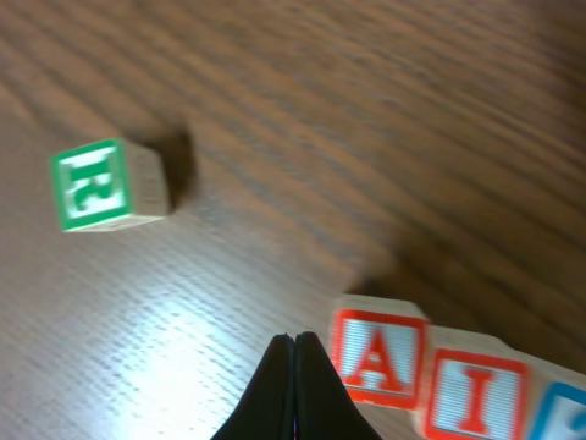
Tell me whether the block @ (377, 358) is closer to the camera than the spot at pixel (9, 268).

Yes.

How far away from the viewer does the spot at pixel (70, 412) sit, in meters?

0.176 meters.

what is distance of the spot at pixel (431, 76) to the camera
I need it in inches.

6.2 inches.

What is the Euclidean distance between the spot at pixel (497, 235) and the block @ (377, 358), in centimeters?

6.8 centimeters.

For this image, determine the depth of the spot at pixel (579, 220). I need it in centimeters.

14.7 centimeters.

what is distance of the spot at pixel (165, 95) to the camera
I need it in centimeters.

17.3 centimeters.

